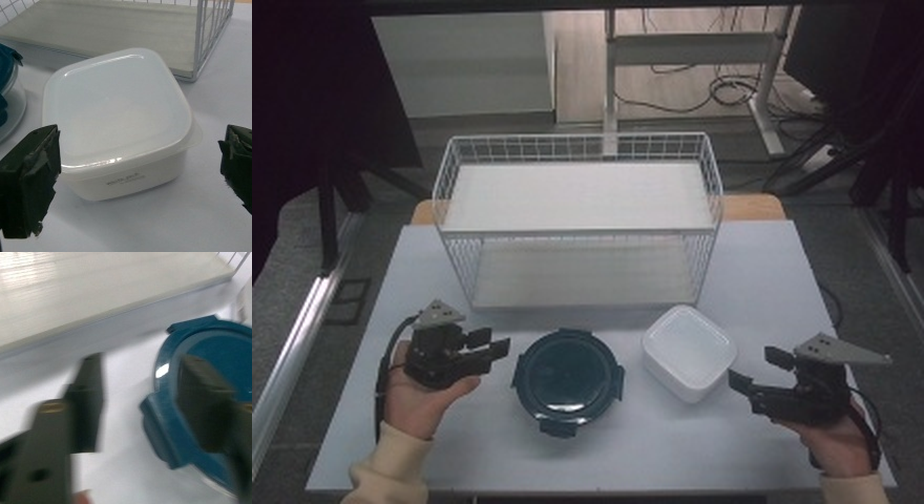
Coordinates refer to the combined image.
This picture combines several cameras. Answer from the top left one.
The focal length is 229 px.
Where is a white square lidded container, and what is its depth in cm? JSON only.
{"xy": [119, 110], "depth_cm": 17.6}
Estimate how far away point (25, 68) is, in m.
0.358
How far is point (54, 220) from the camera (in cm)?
19.8
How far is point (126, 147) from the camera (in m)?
0.154
